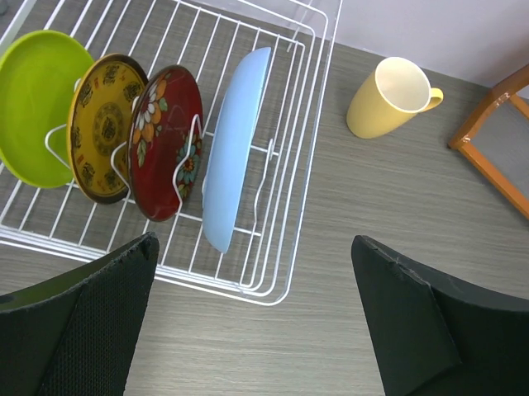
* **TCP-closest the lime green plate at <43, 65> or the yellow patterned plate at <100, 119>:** the yellow patterned plate
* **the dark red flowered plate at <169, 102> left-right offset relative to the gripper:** left: 9.1 centimetres
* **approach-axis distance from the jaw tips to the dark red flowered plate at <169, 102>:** 20.4 centimetres
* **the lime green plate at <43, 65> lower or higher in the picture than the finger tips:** higher
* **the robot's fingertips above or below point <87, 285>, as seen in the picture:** above
